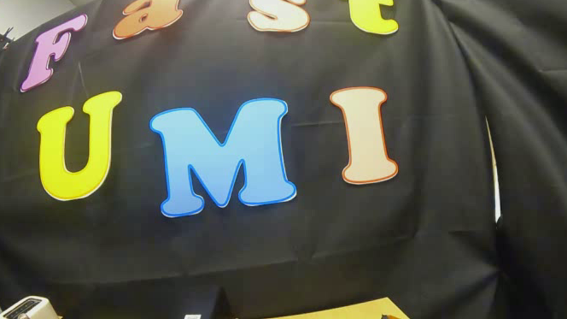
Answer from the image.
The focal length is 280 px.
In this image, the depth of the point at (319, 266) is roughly 643 millimeters.
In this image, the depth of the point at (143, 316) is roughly 366 millimeters.
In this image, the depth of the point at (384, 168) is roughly 697 millimeters.
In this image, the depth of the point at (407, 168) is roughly 701 millimeters.
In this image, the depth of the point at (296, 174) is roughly 673 millimeters.
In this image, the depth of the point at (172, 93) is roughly 662 millimeters.
